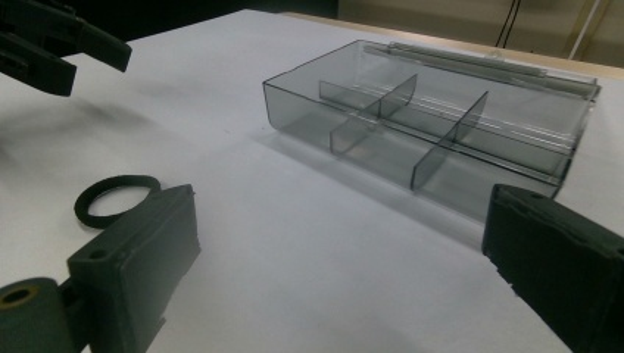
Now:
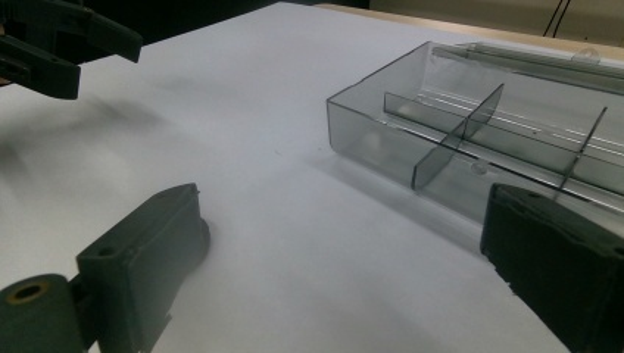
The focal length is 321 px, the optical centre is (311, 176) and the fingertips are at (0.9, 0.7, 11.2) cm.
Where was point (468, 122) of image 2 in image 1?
[383, 103]
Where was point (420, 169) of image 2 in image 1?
[336, 136]
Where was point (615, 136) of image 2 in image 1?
[499, 115]
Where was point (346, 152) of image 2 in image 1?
[285, 129]
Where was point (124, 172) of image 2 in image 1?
[103, 160]
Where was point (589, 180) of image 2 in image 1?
[478, 147]
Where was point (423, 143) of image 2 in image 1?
[342, 117]
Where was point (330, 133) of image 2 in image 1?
[268, 111]
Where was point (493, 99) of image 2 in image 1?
[407, 86]
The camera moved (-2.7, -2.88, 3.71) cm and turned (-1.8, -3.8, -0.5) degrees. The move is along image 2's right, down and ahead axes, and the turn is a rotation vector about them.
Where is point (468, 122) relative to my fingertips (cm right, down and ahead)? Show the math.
Same point in image 1: (383, 103)
Lens distortion: small
Corrected for the turn = (383, 103) rotated by (1.8, 3.8, 0.5) degrees = (407, 92)
Shift in x = 407 - 468 = -61 px
Pixels from centre = 407 - 311 = 96 px
Depth = (focal length * move right - pixels from centre * move ahead) / shift = (321 * (-2.7) - 96 * 3.71) / (-61) = (-866.7 - 356.16) / (-61) = -1222.86 / (-61) = 20.0 cm
Right of the camera = (x - centre x) * depth / focal length = (468 - 311) * 20.0 / 321 = 9.8 cm
Down from the camera = (y - centre y) * depth / focal length = (122 - 176) * 20.0 / 321 = -3.4 cm
From the fingertips = (right, down, depth) - fingertips = (9.8, -3.4, 20.0) - (0.9, 0.7, 11.2) = (8.9, -4.1, 8.8) cm
Is that point where the fingertips would close? no
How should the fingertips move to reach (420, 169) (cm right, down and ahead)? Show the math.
Same point in image 1: (336, 136)
Lens distortion: small
Corrected for the turn = (336, 136) rotated by (1.8, 3.8, 0.5) degrees = (358, 126)
Shift in x = 358 - 420 = -62 px
Pixels from centre = 358 - 311 = 47 px
Depth = (focal length * move right - pixels from centre * move ahead) / shift = (321 * (-2.7) - 47 * 3.71) / (-62) = (-866.7 - 174.37) / (-62) = -1041.07 / (-62) = 16.8 cm
Right of the camera = (x - centre x) * depth / focal length = (420 - 311) * 16.8 / 321 = 5.7 cm
Down from the camera = (y - centre y) * depth / focal length = (169 - 176) * 16.8 / 321 = -0.4 cm
From the fingertips = (right, down, depth) - fingertips = (5.7, -0.4, 16.8) - (0.9, 0.7, 11.2) = (4.8, -1.1, 5.6) cm
Is that point where the fingertips would close? no
